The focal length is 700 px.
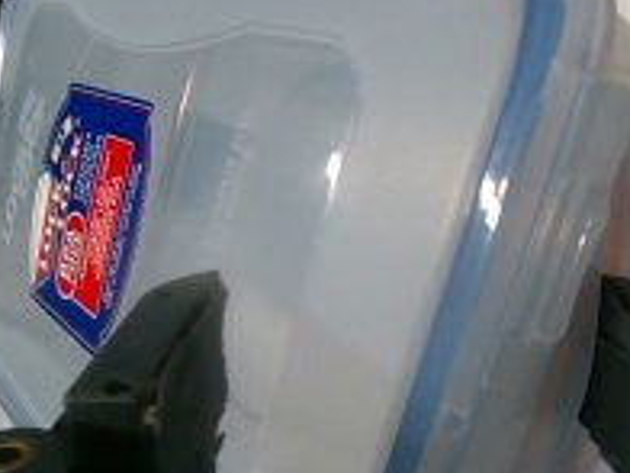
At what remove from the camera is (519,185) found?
7.8 cm

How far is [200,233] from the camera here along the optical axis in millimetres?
130

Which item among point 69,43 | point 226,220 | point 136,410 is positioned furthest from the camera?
point 69,43

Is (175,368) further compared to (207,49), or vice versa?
(207,49)

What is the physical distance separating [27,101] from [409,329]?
16.4 cm

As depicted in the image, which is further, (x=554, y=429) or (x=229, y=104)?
(x=229, y=104)

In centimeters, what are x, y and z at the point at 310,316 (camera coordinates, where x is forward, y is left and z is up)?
(9.5, 0.1, -1.1)

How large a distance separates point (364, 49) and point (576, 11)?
0.03 m

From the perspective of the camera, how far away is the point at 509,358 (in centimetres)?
8.0

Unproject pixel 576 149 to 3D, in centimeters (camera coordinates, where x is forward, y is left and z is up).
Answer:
(7.9, -3.0, 1.0)

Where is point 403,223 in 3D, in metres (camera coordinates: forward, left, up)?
(0.087, -0.011, 0.001)

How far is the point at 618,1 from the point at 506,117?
12.0cm

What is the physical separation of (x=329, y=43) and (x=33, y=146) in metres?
0.13

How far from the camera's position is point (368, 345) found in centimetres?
8.6

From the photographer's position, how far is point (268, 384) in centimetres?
9.8

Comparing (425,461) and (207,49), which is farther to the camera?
(207,49)

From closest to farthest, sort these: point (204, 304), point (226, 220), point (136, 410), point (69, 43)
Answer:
point (136, 410), point (204, 304), point (226, 220), point (69, 43)

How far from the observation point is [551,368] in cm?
8.7

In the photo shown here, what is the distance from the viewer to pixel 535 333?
82mm

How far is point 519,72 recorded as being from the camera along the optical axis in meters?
0.08

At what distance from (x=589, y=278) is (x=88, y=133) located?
133 millimetres

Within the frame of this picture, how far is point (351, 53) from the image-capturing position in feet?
0.32
